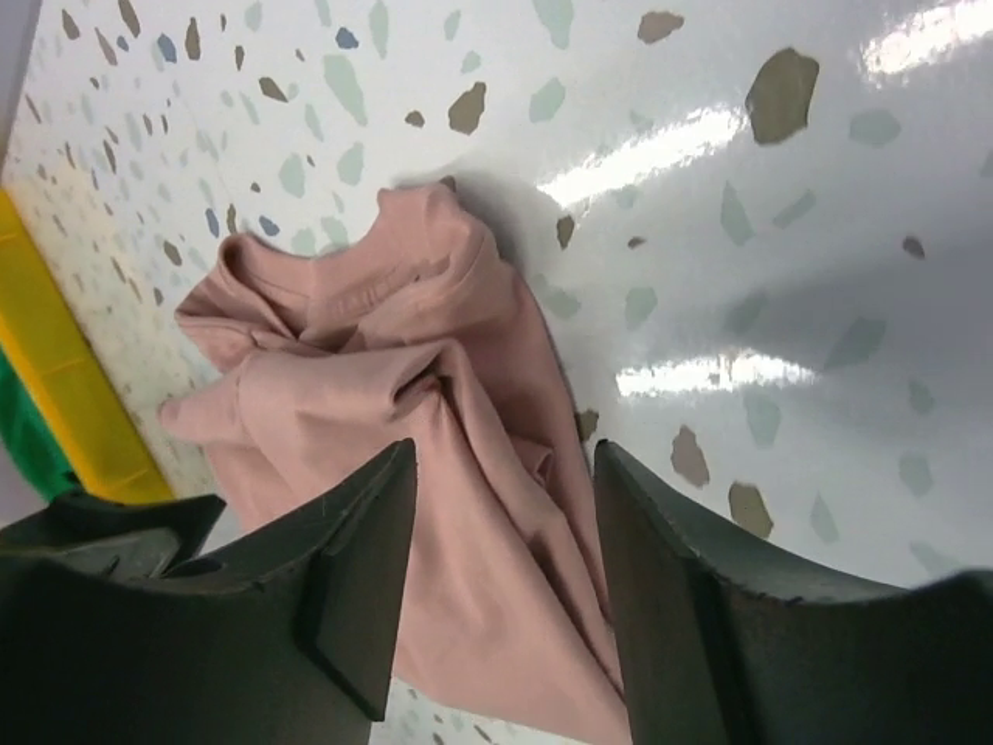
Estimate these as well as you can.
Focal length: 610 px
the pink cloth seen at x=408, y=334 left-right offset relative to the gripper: Left: 3.1 centimeters.
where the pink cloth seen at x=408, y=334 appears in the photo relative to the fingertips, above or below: Above.
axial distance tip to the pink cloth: 5.8 centimeters.
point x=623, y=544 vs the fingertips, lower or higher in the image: Lower.
